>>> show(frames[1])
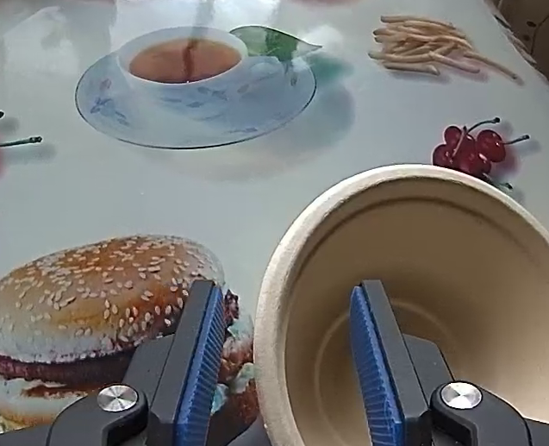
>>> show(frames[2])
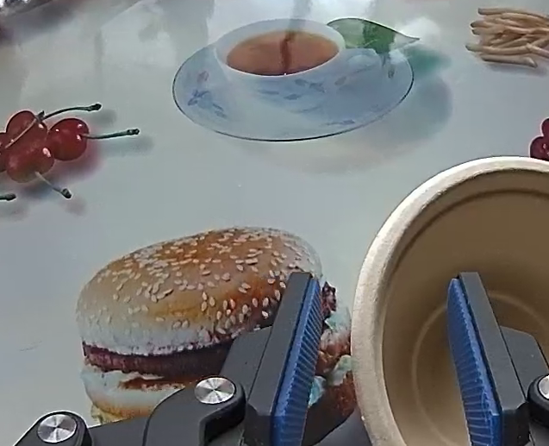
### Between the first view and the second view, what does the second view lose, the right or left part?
Right

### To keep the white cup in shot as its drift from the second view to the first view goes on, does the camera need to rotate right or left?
Left

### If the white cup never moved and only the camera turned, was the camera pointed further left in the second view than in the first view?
Yes

